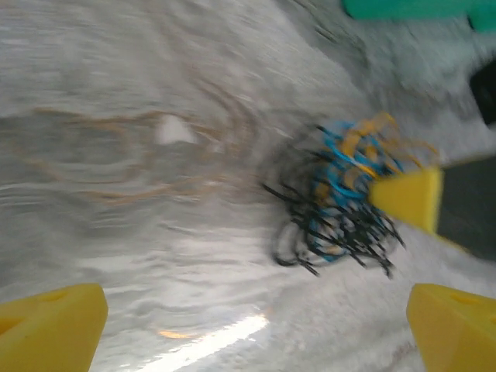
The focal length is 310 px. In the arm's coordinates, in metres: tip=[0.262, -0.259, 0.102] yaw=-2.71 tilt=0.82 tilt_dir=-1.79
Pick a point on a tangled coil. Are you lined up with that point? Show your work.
Tangled coil: at (322, 182)
Going straight down, the gripper lands at: (169, 274)
Gap right in the picture ≈ 0.112 m
Gap up in the picture ≈ 0.061 m
Picture right, in the arm's axes = (cos(yaw), sin(yaw)) = (cos(-2.71), sin(-2.71)) = (-0.908, -0.418)
Picture up, in the arm's axes = (-sin(yaw), cos(yaw)) = (0.418, -0.908)
Move = gap right * picture right + gap up * picture up = 0.112 * (-0.908, -0.418) + 0.061 * (0.418, -0.908) = (-0.076, -0.102) m
New position = tip + move = (0.262, -0.259) + (-0.076, -0.102) = (0.186, -0.361) m
Length of the move = sqrt((-0.076)^2 + (-0.102)^2) = 0.127 m
Lined up (within 0.02 m)? 0.127 >= 0.02, so no
